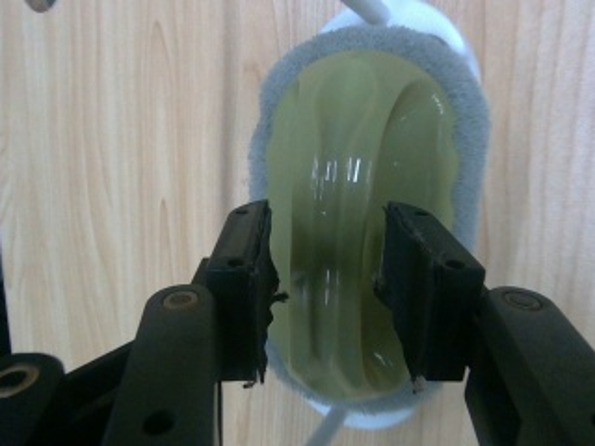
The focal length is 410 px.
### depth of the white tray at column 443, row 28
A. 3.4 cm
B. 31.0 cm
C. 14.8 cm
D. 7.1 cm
C

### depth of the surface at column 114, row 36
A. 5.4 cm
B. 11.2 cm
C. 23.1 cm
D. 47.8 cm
C

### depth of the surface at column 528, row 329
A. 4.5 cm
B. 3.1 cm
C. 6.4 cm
C

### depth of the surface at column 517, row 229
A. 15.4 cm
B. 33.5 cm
A

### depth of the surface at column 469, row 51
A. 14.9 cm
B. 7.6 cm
A

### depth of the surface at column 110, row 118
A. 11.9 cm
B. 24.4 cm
B

